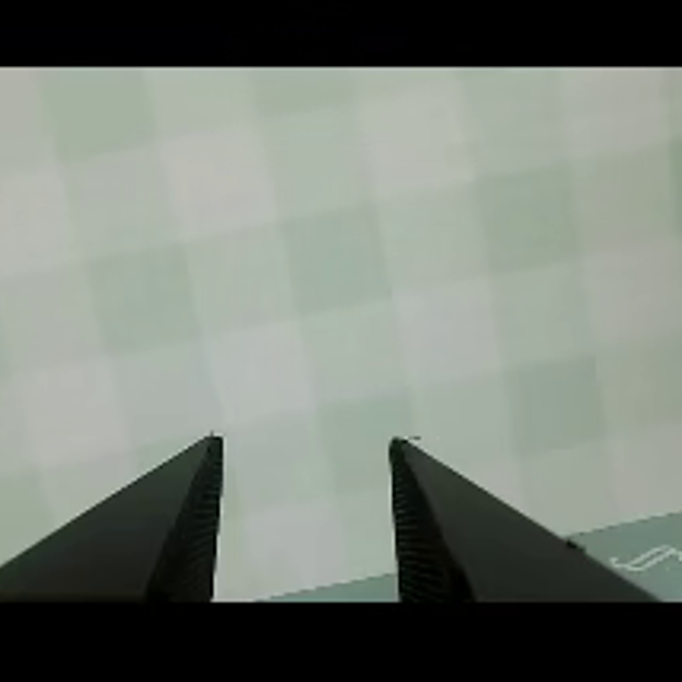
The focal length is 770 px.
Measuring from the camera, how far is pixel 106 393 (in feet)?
1.020

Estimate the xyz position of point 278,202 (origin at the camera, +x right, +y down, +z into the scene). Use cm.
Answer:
(-2.5, -5.5, 30.4)

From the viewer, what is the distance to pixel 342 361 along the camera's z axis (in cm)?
31.7

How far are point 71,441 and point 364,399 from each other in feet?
0.402

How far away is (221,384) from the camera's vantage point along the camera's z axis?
314 millimetres

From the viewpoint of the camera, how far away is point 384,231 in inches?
12.18

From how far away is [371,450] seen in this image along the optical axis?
32.4 cm

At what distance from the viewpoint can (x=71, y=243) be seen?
300 mm

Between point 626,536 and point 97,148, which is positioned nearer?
point 97,148

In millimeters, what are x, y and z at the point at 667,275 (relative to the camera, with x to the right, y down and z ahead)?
(135, -27, 322)

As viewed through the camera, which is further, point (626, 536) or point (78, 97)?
point (626, 536)

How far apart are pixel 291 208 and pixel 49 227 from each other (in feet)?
0.314

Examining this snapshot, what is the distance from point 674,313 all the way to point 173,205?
21.1cm

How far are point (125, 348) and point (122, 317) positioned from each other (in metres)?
0.013

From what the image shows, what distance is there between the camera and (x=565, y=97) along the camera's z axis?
0.306 metres

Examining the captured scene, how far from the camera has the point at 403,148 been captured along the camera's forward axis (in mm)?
304

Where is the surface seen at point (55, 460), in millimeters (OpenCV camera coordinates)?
(-118, 50, 314)

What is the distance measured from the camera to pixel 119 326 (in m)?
0.307

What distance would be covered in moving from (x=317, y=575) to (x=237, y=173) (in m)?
0.173

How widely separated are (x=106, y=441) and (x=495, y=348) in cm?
16.6
